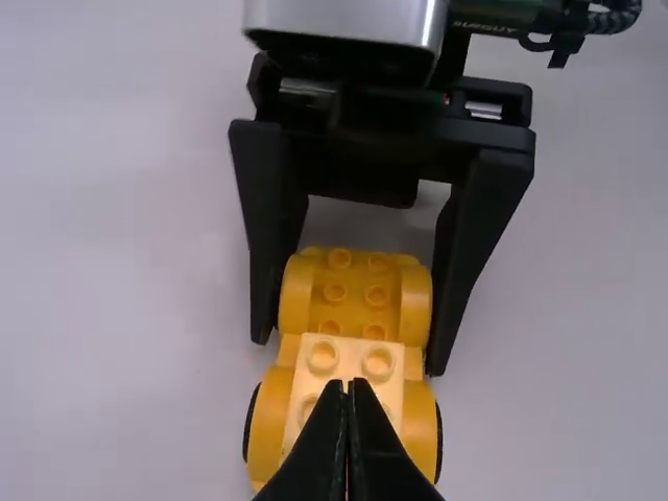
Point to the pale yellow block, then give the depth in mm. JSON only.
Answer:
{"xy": [339, 365], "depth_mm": 121}

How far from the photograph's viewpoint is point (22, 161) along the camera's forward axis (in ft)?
0.737

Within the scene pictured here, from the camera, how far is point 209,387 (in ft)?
0.510

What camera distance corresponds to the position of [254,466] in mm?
118

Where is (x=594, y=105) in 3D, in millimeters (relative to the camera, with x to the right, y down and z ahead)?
(173, -102, 278)

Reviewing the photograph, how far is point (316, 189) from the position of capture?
18.5 cm

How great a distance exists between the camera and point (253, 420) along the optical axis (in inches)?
4.72

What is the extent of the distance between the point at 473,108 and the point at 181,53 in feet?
0.810

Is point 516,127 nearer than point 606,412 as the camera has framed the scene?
Yes

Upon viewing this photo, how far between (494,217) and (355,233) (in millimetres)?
84

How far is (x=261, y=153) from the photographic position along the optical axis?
0.450 feet

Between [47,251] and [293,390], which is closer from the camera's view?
[293,390]

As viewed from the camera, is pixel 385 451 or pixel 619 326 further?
pixel 619 326

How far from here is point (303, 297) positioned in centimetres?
14.3

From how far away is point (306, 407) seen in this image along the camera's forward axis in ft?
0.385

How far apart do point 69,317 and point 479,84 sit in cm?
18.6

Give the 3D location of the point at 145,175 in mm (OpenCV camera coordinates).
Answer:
(-108, -43, 221)

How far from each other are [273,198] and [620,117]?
0.850 ft
